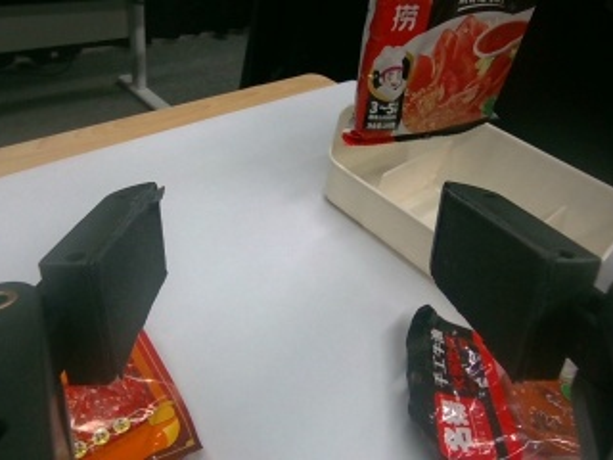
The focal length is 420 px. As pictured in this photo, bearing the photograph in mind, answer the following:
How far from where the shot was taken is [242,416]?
0.811 ft

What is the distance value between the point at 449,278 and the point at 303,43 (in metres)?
1.520

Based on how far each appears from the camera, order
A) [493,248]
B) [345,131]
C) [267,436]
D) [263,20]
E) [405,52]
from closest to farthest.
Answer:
[493,248] < [267,436] < [405,52] < [345,131] < [263,20]

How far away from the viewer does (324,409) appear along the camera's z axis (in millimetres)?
264

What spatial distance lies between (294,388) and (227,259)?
0.388ft

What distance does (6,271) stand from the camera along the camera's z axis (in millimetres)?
280

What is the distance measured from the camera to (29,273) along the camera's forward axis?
284mm

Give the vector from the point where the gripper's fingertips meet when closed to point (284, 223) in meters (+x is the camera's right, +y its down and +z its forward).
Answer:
(-0.017, -0.002, 0.280)

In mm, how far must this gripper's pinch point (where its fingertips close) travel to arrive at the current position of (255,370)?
193

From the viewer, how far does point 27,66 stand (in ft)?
5.976

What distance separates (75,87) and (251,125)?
1.675 metres

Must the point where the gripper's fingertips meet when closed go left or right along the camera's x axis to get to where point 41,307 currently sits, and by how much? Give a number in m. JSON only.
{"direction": "left", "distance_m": 0.040}

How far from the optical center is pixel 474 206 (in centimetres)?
9.4

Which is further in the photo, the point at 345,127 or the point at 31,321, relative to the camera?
the point at 345,127

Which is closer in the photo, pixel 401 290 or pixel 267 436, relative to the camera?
pixel 267 436

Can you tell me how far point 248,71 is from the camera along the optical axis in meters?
1.536

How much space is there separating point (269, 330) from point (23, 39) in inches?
66.09

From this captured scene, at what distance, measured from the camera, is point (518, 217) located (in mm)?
89

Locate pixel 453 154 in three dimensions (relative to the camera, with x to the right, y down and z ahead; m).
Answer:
(0.154, -0.080, 0.453)

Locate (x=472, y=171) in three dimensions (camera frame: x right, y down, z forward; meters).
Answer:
(0.170, -0.061, 0.445)

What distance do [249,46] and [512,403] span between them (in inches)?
57.74

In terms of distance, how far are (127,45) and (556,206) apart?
223.9 cm

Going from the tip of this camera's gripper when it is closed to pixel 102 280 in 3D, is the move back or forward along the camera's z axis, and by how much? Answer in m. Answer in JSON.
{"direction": "back", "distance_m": 0.038}

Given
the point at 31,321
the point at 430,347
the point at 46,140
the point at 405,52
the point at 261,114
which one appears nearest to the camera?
the point at 31,321

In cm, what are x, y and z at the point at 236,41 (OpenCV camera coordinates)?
(-44.7, -119.6, 260.0)

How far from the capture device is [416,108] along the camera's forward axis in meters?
0.378
